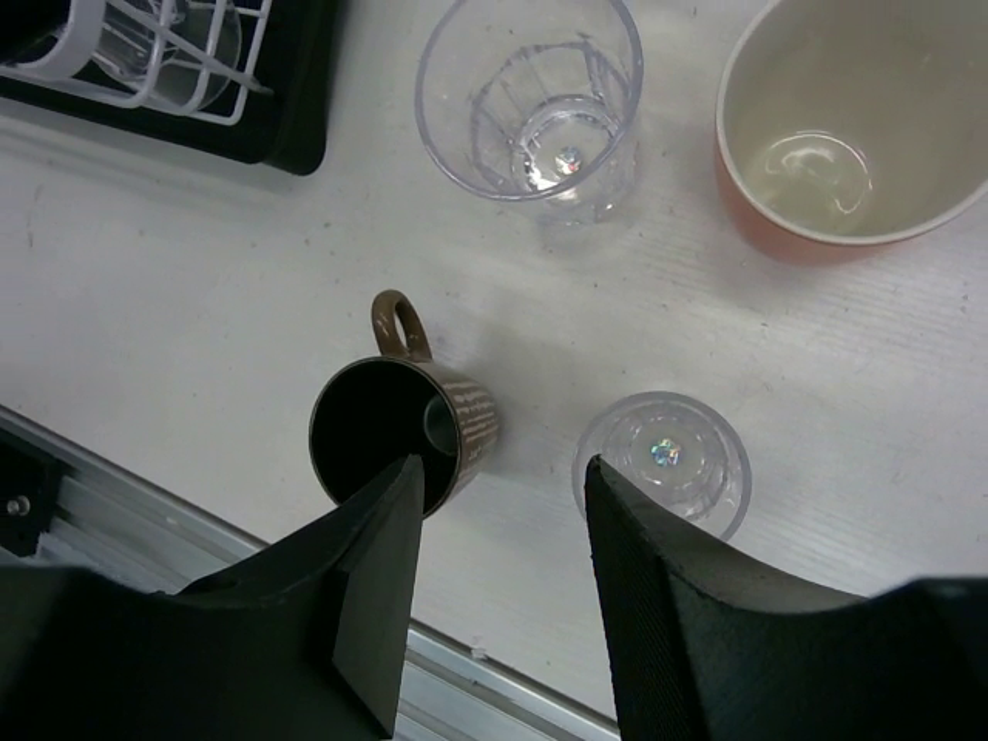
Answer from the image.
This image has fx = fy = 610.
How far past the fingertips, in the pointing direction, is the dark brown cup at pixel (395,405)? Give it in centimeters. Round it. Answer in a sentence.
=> In the pointing direction, the distance still to close between the jaws and the dark brown cup at pixel (395,405) is 9 centimeters.
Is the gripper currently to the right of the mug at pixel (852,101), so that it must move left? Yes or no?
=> No.
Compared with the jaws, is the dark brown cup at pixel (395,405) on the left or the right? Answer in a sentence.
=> In this image, the dark brown cup at pixel (395,405) sits on the gripper's left.
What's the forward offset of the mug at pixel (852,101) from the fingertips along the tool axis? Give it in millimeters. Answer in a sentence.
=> The along-axis distance from the fingertips to the mug at pixel (852,101) works out to 139 millimeters.
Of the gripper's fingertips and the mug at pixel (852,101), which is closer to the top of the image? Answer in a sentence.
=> The mug at pixel (852,101) is closer to the top edge than the gripper's fingertips.
